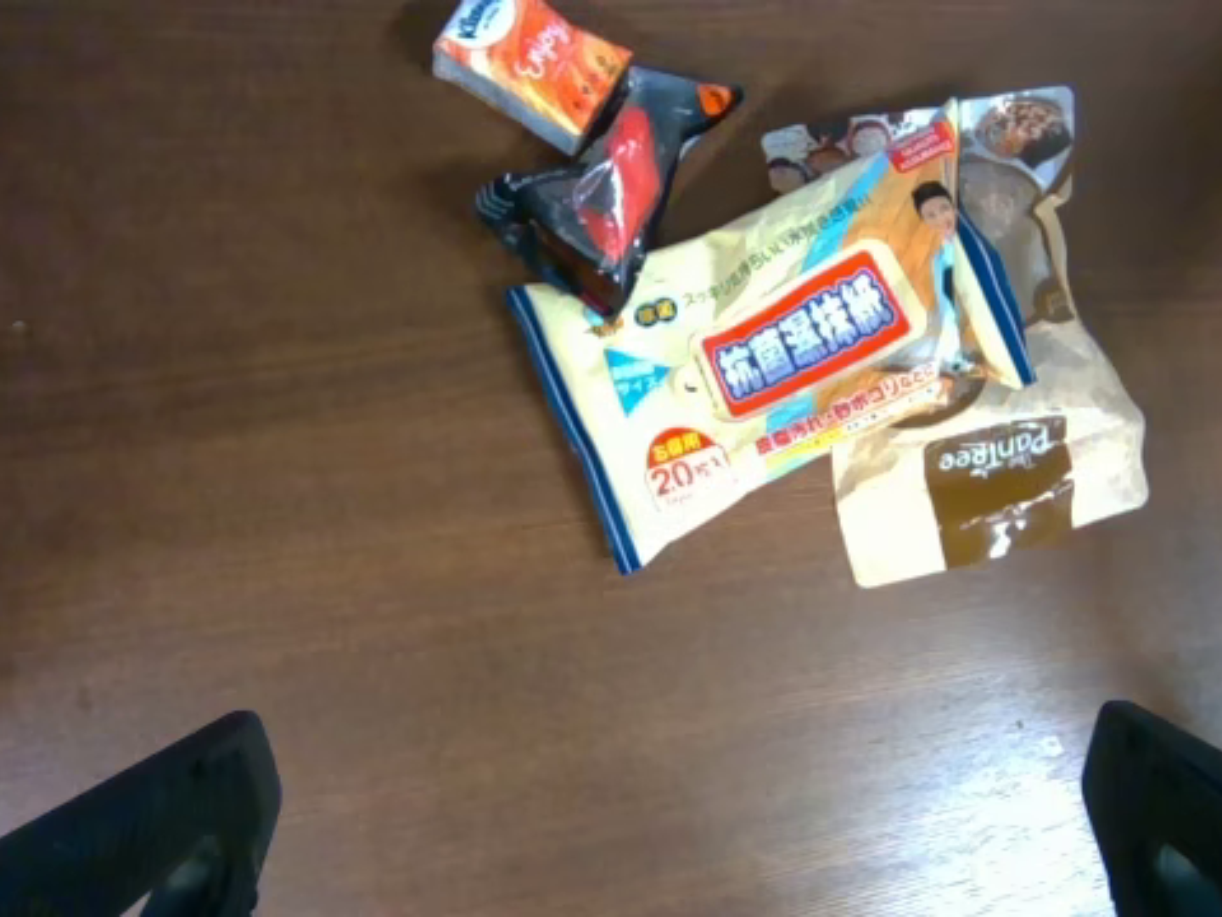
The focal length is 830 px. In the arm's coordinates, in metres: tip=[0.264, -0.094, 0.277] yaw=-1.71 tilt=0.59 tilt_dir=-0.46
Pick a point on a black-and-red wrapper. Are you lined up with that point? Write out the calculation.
Black-and-red wrapper: pixel (609, 189)
Where the gripper would land: (554, 595)
Offset right in the picture: about 0.018 m
Offset up in the picture: about 0.177 m
Picture right, in the arm's axes = (cos(yaw), sin(yaw)) = (cos(-1.71), sin(-1.71)) = (-0.139, -0.990)
Picture up, in the arm's axes = (-sin(yaw), cos(yaw)) = (0.990, -0.139)
Move = offset right * picture right + offset up * picture up = 0.018 * (-0.139, -0.990) + 0.177 * (0.990, -0.139) = (0.173, -0.042) m
New position = tip + move = (0.264, -0.094) + (0.173, -0.042) = (0.437, -0.136) m
Distance to move = sqrt(0.173^2 + (-0.042)^2) = 0.178 m
Lined up (within 0.02 m)? 0.178 >= 0.02, so no
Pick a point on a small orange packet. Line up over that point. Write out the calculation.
Small orange packet: pixel (528, 59)
Where the gripper would land: (554, 595)
Offset right in the picture: about -0.018 m
Offset up in the picture: about 0.232 m
Picture right, in the arm's axes = (cos(yaw), sin(yaw)) = (cos(-1.71), sin(-1.71)) = (-0.139, -0.990)
Picture up, in the arm's axes = (-sin(yaw), cos(yaw)) = (0.990, -0.139)
Move = offset right * picture right + offset up * picture up = -0.018 * (-0.139, -0.990) + 0.232 * (0.990, -0.139) = (0.232, -0.014) m
New position = tip + move = (0.264, -0.094) + (0.232, -0.014) = (0.496, -0.108) m
Distance to move = sqrt(0.232^2 + (-0.014)^2) = 0.232 m
Lined up before the move (within 0.02 m)? 0.232 >= 0.02, so no
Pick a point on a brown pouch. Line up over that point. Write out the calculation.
Brown pouch: pixel (989, 472)
Where the gripper would land: (554, 595)
Offset right in the picture: about 0.203 m
Offset up in the picture: about 0.059 m
Picture right, in the arm's axes = (cos(yaw), sin(yaw)) = (cos(-1.71), sin(-1.71)) = (-0.139, -0.990)
Picture up, in the arm's axes = (-sin(yaw), cos(yaw)) = (0.990, -0.139)
Move = offset right * picture right + offset up * picture up = 0.203 * (-0.139, -0.990) + 0.059 * (0.990, -0.139) = (0.030, -0.209) m
New position = tip + move = (0.264, -0.094) + (0.030, -0.209) = (0.294, -0.303) m
Distance to move = sqrt(0.030^2 + (-0.209)^2) = 0.211 m
Lined up before the move (within 0.02 m)? 0.211 >= 0.02, so no
